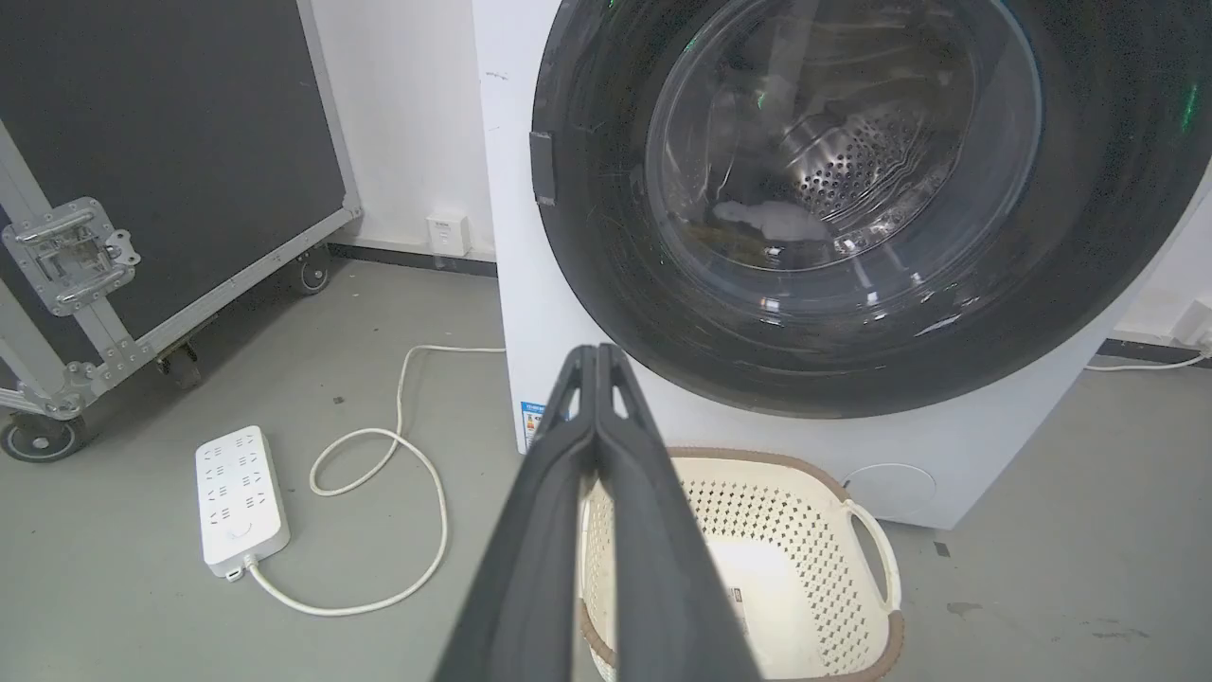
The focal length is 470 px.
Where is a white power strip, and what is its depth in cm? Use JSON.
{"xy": [246, 531], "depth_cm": 59.2}
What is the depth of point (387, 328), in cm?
102.9
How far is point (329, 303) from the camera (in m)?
1.115
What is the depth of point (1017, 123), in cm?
34.1
